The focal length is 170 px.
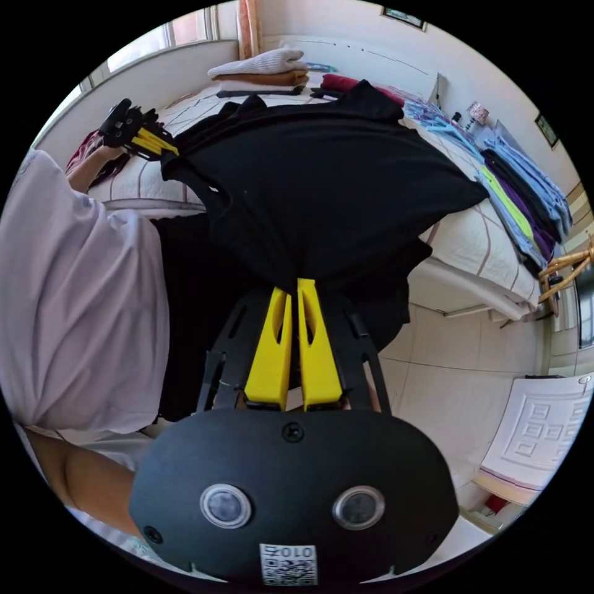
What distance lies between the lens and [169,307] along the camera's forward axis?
0.734ft

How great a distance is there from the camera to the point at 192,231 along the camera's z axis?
0.249 meters

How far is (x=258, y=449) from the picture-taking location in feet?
0.130

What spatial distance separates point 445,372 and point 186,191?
142.7 cm

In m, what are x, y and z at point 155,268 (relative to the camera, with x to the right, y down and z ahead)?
(-0.213, -0.050, 0.208)

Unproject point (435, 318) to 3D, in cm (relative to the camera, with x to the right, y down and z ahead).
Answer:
(82.2, 9.5, 83.3)

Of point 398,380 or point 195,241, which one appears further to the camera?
point 398,380

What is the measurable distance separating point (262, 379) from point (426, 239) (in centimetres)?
41.1

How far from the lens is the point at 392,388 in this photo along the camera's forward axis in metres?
0.748

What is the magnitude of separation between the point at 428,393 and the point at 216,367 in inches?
45.16

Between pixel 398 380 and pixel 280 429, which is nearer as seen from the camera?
pixel 280 429

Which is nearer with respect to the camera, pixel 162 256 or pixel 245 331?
pixel 245 331

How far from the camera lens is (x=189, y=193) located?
0.321 meters

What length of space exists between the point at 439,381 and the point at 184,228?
1.302 meters

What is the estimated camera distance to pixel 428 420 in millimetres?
701

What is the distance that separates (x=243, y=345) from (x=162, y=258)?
0.260m

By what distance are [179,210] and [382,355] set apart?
0.992 meters

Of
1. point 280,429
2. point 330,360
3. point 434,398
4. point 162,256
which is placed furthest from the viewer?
point 434,398

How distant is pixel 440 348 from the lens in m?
0.796

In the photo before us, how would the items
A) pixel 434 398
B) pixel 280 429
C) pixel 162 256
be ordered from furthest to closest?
pixel 434 398
pixel 162 256
pixel 280 429

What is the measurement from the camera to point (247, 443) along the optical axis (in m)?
0.041

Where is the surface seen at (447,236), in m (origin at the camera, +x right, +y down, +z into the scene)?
(0.331, -0.145, 0.279)

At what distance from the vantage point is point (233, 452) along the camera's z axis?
3.8cm
